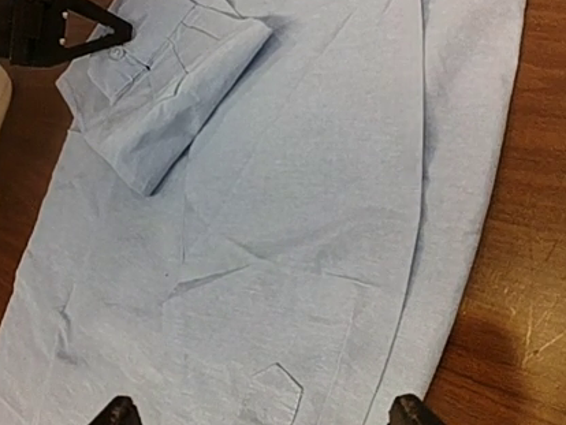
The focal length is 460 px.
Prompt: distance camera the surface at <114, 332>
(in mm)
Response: Roughly 301mm from the viewpoint.

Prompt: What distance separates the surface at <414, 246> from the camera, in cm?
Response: It's about 22.3cm away.

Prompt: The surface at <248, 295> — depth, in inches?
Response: 10.1in.

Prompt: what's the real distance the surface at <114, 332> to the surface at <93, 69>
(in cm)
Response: About 24.6cm.

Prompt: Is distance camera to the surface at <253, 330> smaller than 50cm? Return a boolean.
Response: True

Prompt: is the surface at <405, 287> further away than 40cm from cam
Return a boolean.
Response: False

